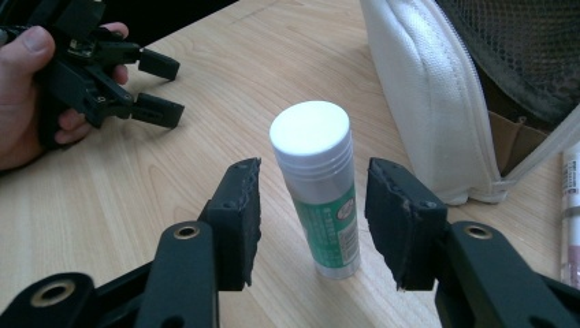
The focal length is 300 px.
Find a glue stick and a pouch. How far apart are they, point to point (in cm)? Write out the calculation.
Glue stick: pixel (315, 198), depth ≈ 10.1 cm
Pouch: pixel (430, 103), depth ≈ 11.8 cm
Gap in the image plane ≈ 5.9 cm
Depth gap = 11.8 - 10.1 = 1.7 cm
Total distance = sqrt(gap in the image plane^2 + depth gap^2) = sqrt(5.9^2 + 1.7^2) = 6.1 cm
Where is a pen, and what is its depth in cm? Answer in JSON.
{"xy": [571, 205], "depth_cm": 14.8}
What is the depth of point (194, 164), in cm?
23.7
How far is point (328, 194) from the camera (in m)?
0.10
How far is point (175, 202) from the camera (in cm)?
21.5
